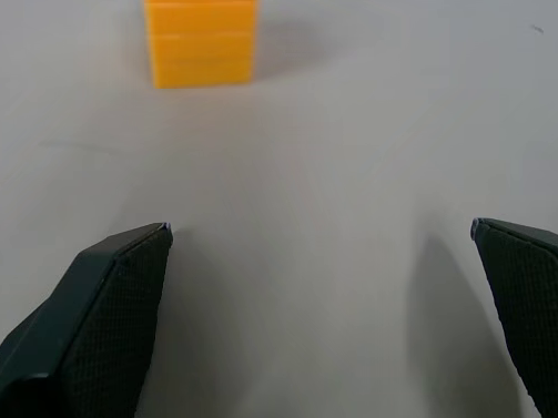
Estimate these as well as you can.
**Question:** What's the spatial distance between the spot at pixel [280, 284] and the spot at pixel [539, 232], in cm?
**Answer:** 5.5

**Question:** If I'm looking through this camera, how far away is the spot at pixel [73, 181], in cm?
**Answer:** 11.3

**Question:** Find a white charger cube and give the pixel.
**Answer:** No white charger cube in this image

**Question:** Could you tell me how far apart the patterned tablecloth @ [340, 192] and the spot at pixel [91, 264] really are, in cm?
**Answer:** Patterned tablecloth not visible

